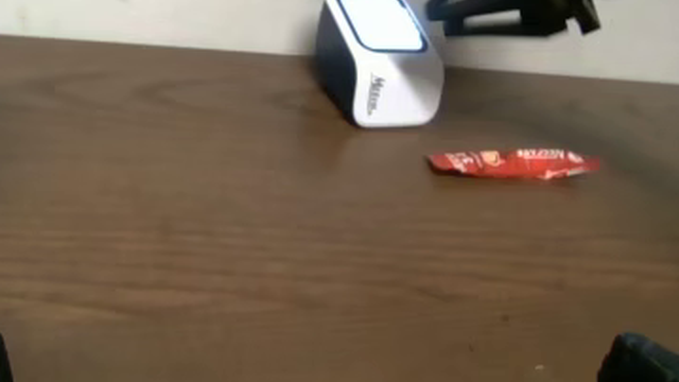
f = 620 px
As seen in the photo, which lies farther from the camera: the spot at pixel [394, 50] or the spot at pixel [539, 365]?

Looking at the spot at pixel [394, 50] and the spot at pixel [539, 365], the one further back is the spot at pixel [394, 50].

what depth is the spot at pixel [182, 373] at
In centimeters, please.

Seen from the camera, the spot at pixel [182, 373] lies at a depth of 29.5 centimetres.

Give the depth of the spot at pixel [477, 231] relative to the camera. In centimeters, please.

The photo places the spot at pixel [477, 231] at a depth of 44.7 centimetres.

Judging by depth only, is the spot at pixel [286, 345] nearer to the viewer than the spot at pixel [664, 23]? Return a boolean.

True

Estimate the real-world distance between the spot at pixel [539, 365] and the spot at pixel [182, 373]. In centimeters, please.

The segment joining the spot at pixel [539, 365] and the spot at pixel [182, 373] has a length of 19.4 centimetres.

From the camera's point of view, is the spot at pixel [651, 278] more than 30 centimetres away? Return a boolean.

True

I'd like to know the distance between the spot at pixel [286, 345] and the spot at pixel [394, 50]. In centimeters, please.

Taking depth into account, the spot at pixel [286, 345] and the spot at pixel [394, 50] are 29.2 centimetres apart.

